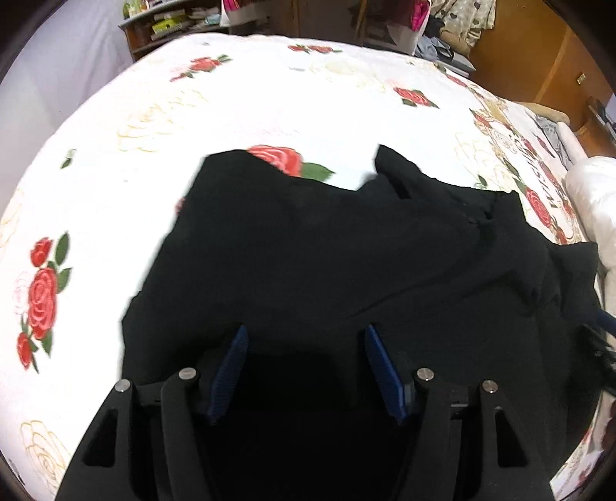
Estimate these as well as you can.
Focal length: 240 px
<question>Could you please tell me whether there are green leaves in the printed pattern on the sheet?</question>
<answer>Yes, there are.</answer>
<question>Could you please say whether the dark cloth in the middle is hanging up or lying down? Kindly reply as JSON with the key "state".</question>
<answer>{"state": "lying down"}</answer>
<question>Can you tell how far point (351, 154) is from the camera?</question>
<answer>26.8 centimeters</answer>
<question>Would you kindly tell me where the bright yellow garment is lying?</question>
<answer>The garment is actually black, and it is lying on the flower-patterned sheet.</answer>
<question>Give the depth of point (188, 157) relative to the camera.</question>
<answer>25.1 centimeters</answer>
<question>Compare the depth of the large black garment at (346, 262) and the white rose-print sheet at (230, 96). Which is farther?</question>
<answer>the white rose-print sheet</answer>
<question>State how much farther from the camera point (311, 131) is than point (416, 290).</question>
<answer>13.9 centimeters</answer>
